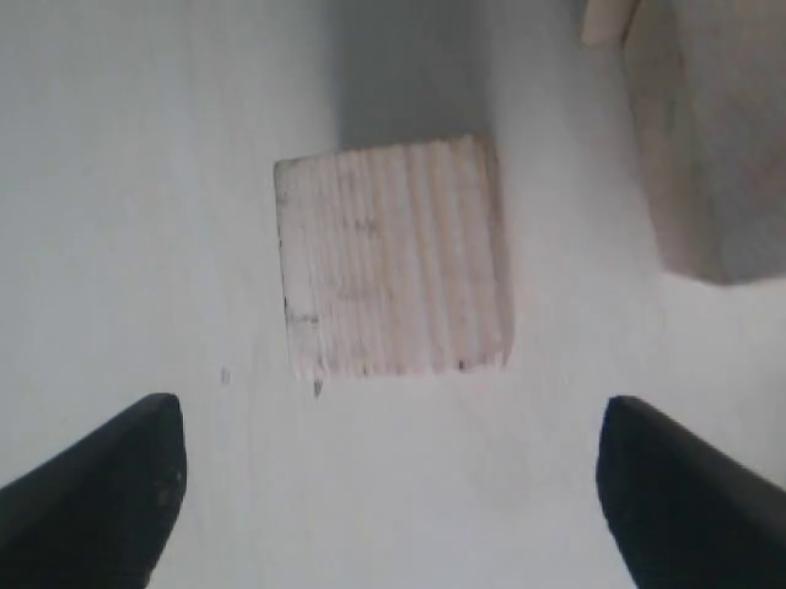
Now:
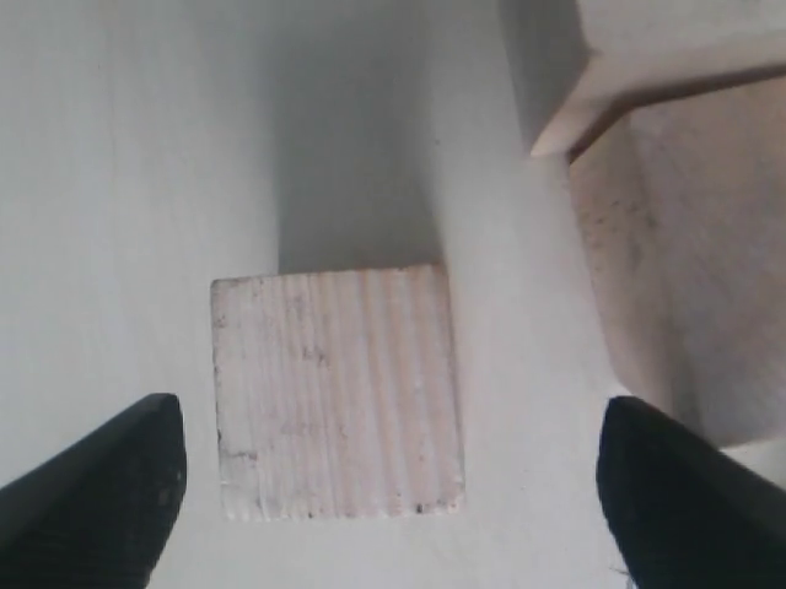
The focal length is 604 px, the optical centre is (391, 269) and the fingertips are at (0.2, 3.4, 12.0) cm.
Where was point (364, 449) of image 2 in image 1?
[411, 312]
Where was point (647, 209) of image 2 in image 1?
[678, 47]
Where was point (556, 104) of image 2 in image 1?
out of view
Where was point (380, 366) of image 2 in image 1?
[424, 234]
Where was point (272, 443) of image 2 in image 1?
[330, 308]
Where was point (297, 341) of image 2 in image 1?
[350, 214]
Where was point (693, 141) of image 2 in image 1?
out of view
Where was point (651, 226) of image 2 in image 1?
[681, 64]
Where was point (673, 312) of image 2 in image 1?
[701, 153]
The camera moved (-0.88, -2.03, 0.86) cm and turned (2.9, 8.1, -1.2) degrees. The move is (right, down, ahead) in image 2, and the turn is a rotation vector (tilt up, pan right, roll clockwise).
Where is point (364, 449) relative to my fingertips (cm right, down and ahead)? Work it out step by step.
In image 1: (411, 312)
Lens distortion: small
With the camera's turn undone = (411, 312) rotated by (-2.9, -8.1, 1.2) degrees = (324, 343)
Shift in y = 343 - 449 = -106 px
Pixels from centre = 343 - 269 = 74 px
Depth = (focal length × move down - pixels from centre × move ahead) / shift = (604 × (-2.03) - 74 × 0.86) / (-106) = (-1226.12 - 63.64) / (-106) = -1289.76 / (-106) = 12.2 cm
Right of the camera = (x - centre x) × depth / focal length = (364 - 391) × 12.2 / 604 = -0.5 cm
Down from the camera = (y - centre y) × depth / focal length = (449 - 269) × 12.2 / 604 = 3.6 cm
From the fingertips = (right, down, depth) - fingertips = (-0.5, 3.6, 12.2) - (0.2, 3.4, 12.0) = (-0.7, 0.2, 0.2) cm
Is that point where the fingertips would close? yes
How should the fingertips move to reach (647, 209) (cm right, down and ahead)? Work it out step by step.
In image 1: (678, 47)
Lens distortion: small
With the camera's turn undone = (678, 47) rotated by (-2.9, -8.1, 1.2) degrees = (579, 97)
Shift in y = 97 - 209 = -112 px
Pixels from centre = 97 - 269 = -172 px
Depth = (focal length × move down - pixels from centre × move ahead) / shift = (604 × (-2.03) - (-172) × 0.86) / (-112) = (-1226.12 - (-147.92)) / (-112) = -1078.2 / (-112) = 9.6 cm
Right of the camera = (x - centre x) × depth / focal length = (647 - 391) × 9.6 / 604 = 4.1 cm
Down from the camera = (y - centre y) × depth / focal length = (209 - 269) × 9.6 / 604 = -1.0 cm
From the fingertips = (right, down, depth) - fingertips = (4.1, -1.0, 9.6) - (0.2, 3.4, 12.0) = (3.9, -4.4, -2.4) cm
Is that point where the fingertips would close? no
